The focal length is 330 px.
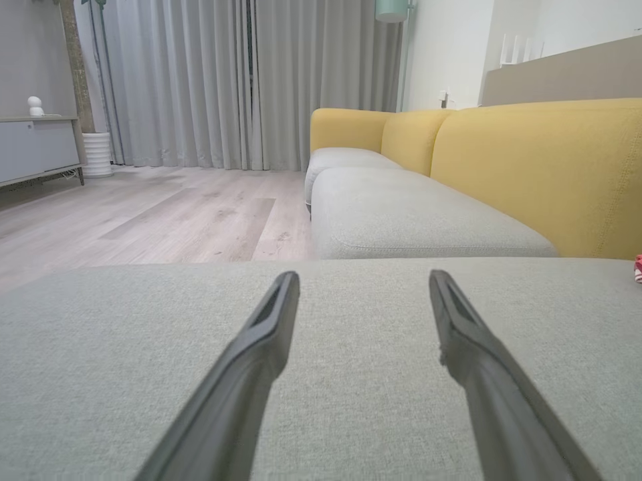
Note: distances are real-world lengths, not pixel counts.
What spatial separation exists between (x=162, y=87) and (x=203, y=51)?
552mm

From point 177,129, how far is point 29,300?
3.638 m

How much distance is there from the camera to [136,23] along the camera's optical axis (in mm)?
3283

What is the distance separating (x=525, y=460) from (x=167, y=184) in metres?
3.113

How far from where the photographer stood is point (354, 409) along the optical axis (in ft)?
0.734

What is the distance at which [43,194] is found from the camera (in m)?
2.389

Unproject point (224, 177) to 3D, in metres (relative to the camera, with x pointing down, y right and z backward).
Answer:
(-0.597, -0.903, -3.246)

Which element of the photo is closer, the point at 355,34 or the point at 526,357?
the point at 526,357

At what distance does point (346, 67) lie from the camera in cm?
343.6

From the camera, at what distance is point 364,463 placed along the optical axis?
0.619ft

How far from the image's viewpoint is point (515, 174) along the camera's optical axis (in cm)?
94.1

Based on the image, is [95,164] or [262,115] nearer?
[95,164]

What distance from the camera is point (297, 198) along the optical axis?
250.3 centimetres

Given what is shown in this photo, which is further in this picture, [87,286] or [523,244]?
[523,244]

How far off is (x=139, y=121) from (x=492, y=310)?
4.043 metres

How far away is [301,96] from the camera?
353.0cm

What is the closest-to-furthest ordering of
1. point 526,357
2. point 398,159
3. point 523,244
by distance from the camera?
point 526,357
point 523,244
point 398,159

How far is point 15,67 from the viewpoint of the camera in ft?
7.843

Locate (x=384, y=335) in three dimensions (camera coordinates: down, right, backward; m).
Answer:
(0.089, 0.059, -0.295)

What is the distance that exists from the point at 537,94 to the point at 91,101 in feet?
11.915

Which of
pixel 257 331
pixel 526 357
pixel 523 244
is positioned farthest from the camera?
pixel 523 244

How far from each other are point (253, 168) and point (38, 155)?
185.9 centimetres

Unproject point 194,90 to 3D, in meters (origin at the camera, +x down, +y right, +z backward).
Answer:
(-1.508, -1.253, -3.477)
